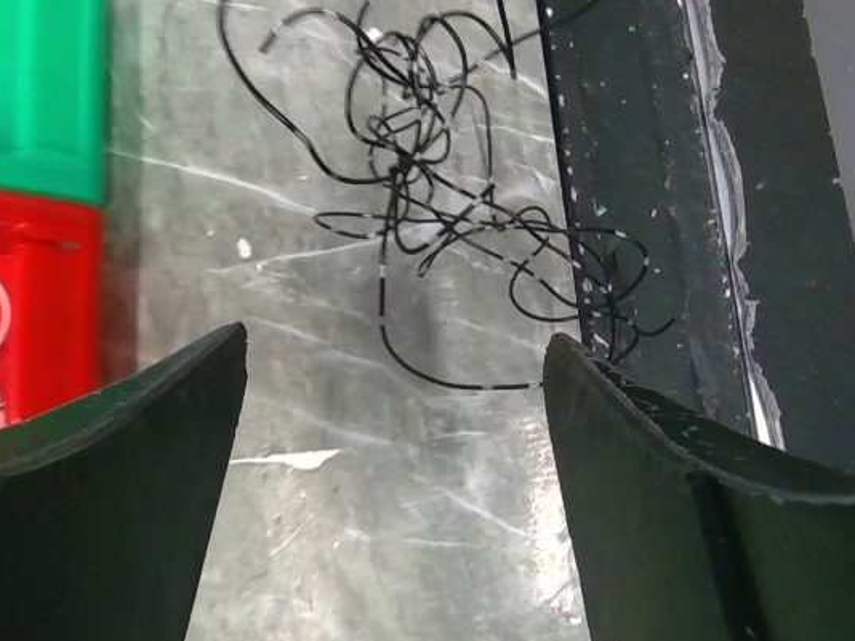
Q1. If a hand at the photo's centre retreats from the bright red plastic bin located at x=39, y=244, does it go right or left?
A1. right

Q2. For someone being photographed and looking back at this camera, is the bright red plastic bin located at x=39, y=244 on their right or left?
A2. right

